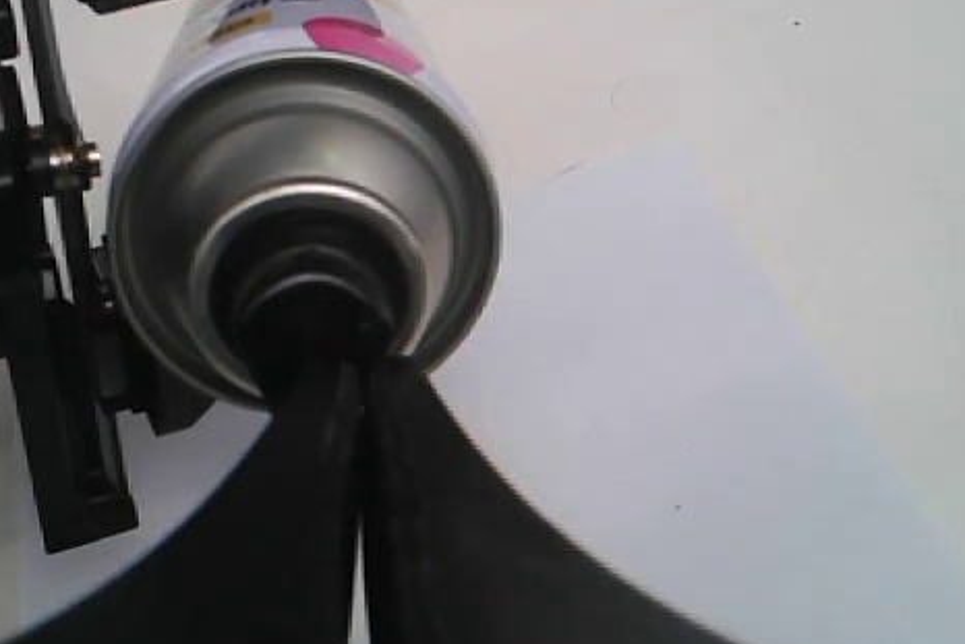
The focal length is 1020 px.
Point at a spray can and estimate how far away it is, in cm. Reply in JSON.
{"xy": [299, 100], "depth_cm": 14.4}
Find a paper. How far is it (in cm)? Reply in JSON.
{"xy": [640, 384], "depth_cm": 28.4}
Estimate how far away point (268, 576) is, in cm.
7.0
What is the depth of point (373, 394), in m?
0.104
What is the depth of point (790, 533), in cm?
25.0
